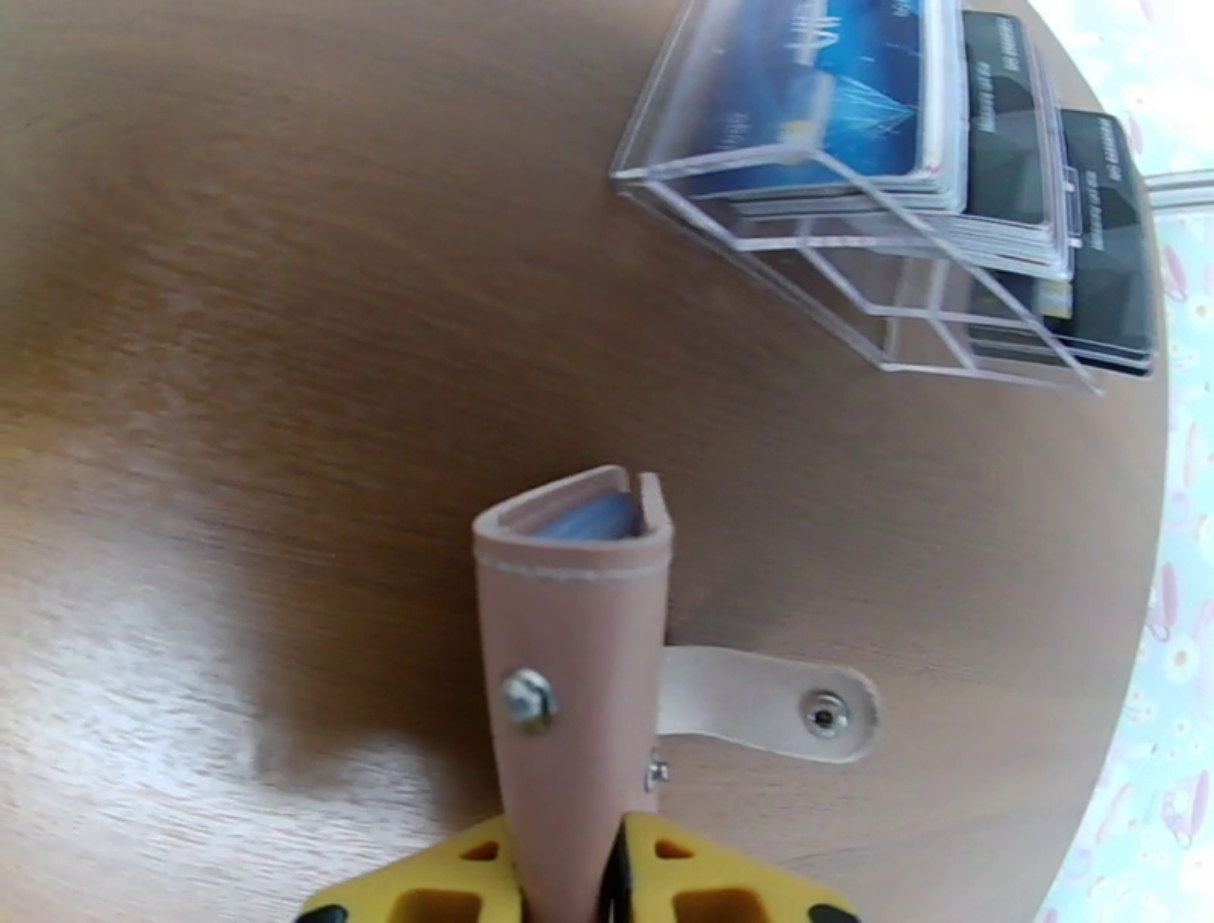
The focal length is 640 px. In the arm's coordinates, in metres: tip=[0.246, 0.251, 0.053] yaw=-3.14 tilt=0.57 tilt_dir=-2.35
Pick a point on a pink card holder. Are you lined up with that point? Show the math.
Pink card holder: at (581, 683)
Going straight down, the gripper lands at: (518, 714)
Gap right in the image ≈ -0.014 m, ignoring height (the point only appears right of the landing spot because of the viewpoint)
Gap up in the image ≈ 0.034 m
Image right, in the arm's axes = (cos(yaw), sin(yaw)) = (cos(-3.14), sin(-3.14)) = (-1.000, -0.002)
Image up, in the arm's axes = (-sin(yaw), cos(yaw)) = (0.002, -1.000)
Move = gap right × image right + gap up × image up = -0.014 × (-1.000, -0.002) + 0.034 × (0.002, -1.000) = (0.014, -0.034) m
New position = tip + move = (0.246, 0.251) + (0.014, -0.034) = (0.260, 0.217) m
Distance to move = √(0.014² + (-0.034)²) = 0.037 m
Lined up (within 0.02 m)? 0.037 ≥ 0.02, so no
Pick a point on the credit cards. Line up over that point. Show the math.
Credit cards: at (1047, 166)
Going straight down, the gripper lands at: (518, 714)
Gap right in the image ≈ 0.100 m
Gap up in the image ≈ 0.124 m
Image right, in the arm's axes = (cos(yaw), sin(yaw)) = (cos(-3.14), sin(-3.14)) = (-1.000, -0.002)
Image up, in the arm's axes = (-sin(yaw), cos(yaw)) = (0.002, -1.000)
Move = gap right × image right + gap up × image up = 0.100 × (-1.000, -0.002) + 0.124 × (0.002, -1.000) = (-0.100, -0.124) m
New position = tip + move = (0.246, 0.251) + (-0.100, -0.124) = (0.146, 0.127) m
Distance to move = √((-0.100)² + (-0.124)²) = 0.159 m
Lined up before the move (within 0.02 m)? 0.159 ≥ 0.02, so no
